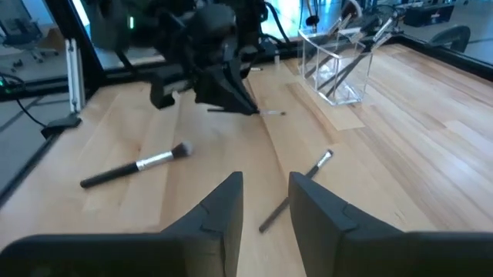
Q: Looking through the wrist camera, on which side of the gripper would you find the brush seen at (x=180, y=152): left or right?
A: left
Q: Would at least one of these be false in the camera view: 'the silver ferrule seen at (x=159, y=158) is right of the gripper', 'the gripper is left of the silver ferrule seen at (x=159, y=158)'?
A: yes
Q: Where would you grab the black handle seen at (x=129, y=168), its left or right side, to pull it in toward the middle of the image?
A: right
Q: Which vertical rule-of-thirds line is the silver ferrule seen at (x=159, y=158) farther from: right or left?
A: right
